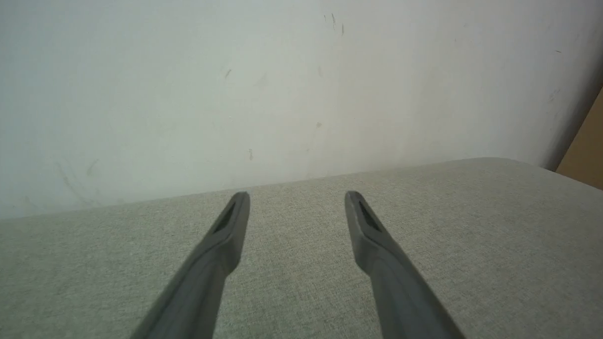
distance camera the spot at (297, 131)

Roughly 43.3cm.

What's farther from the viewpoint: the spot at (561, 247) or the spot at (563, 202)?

I'd go with the spot at (563, 202).

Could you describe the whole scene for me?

A grey, finely textured surface fills the lower part of the view, with nothing resting on it between the two dark gripper fingers. Behind it is a pale wall with scattered scuffs and marks. A brown, flat-looking piece of something shows at the right edge.

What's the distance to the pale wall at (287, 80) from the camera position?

I'd estimate 38.7cm.

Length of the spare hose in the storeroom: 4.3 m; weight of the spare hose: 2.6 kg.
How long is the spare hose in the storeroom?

The spare hose is 4.3 m long.

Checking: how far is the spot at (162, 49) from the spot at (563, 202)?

Somewhere around 57.4cm.

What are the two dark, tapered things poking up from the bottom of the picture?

They are the fingers of the gripper.

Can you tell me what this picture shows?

Two dark gripper fingers reach out over an empty, grey, fabric-like surface with a pale, scuffed wall behind it.

